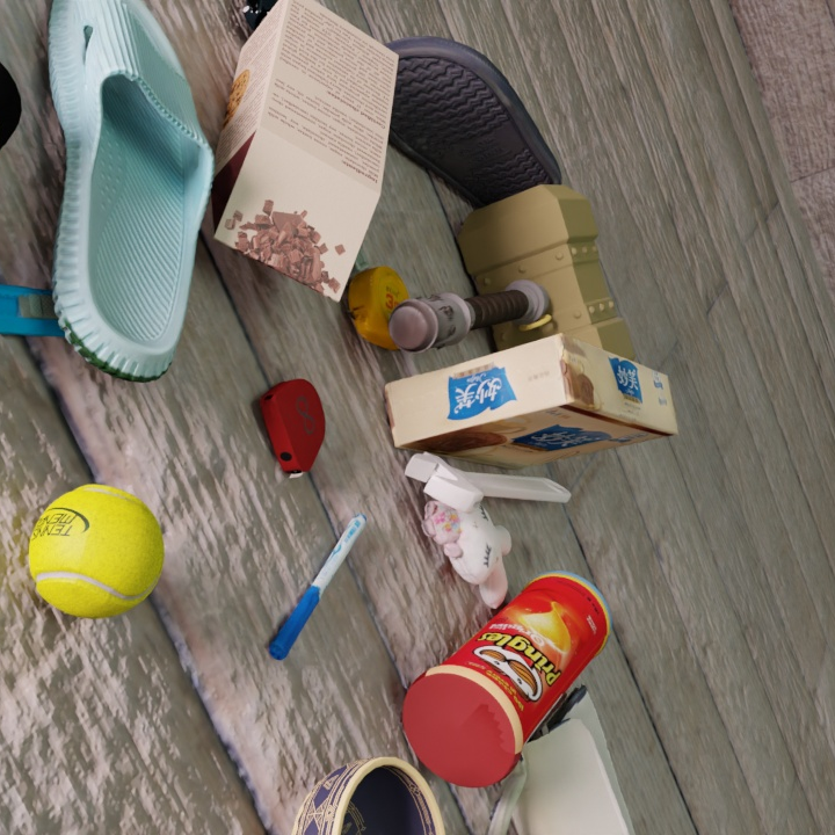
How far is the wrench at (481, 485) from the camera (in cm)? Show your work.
Opposite edges: (405, 466), (568, 501)
Physical size across the line of sight: about 14.0 cm
Size in the image = sqrt((568 - 405)^2 + (501 - 466)^2) = 167 px
Focal length: about 1060 px
Distance = focal length * physical size / size in the image = 1060 * 14.0 / 167 = 88.9 cm
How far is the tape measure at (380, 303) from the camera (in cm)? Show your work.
Opposite edges: (385, 266), (385, 350)
Physical size across the line of sight: about 6.5 cm
Size in the image = 350 - 266 = 84 px
Distance = focal length * physical size / size in the image = 1060 * 6.5 / 84 = 82.0 cm
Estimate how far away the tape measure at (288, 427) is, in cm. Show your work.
Opposite edges: (283, 381), (309, 470)
Physical size across the line of sight: about 6.3 cm
Size in the image = sqrt((309 - 283)^2 + (470 - 381)^2) = 93 px
Distance = focal length * physical size / size in the image = 1060 * 6.3 / 93 = 71.8 cm
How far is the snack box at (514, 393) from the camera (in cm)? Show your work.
Opposite edges: (392, 438), (667, 377)
Physical size across the line of sight: about 22.7 cm
Size in the image = sqrt((667 - 392)^2 + (438 - 377)^2) = 282 px
Distance = focal length * physical size / size in the image = 1060 * 22.7 / 282 = 85.3 cm
